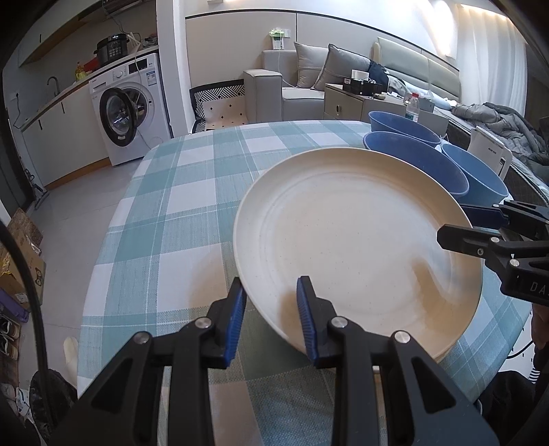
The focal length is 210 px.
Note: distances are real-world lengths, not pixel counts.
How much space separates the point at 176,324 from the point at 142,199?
0.766 ft

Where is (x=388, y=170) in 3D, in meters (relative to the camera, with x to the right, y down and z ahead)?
(0.117, -0.058, 0.184)

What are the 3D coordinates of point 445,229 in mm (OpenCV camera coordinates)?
(130, 1, 119)

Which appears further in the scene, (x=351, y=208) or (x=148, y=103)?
(x=148, y=103)

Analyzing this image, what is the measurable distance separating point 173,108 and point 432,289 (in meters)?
1.753

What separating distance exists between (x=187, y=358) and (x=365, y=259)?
13.1 centimetres

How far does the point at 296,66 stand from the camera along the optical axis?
4.983 feet

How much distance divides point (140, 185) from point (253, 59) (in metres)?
1.931

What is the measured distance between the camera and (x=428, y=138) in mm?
345

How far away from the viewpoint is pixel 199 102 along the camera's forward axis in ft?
5.601

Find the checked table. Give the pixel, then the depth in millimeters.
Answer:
(178, 192), 312 millimeters

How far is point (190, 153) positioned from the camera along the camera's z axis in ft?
1.360

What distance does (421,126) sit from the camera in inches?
14.17

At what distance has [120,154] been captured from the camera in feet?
4.389

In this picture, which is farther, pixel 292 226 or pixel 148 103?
pixel 148 103

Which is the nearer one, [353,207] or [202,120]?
[353,207]

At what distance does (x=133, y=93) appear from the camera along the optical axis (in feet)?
3.447

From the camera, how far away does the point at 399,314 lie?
115 mm
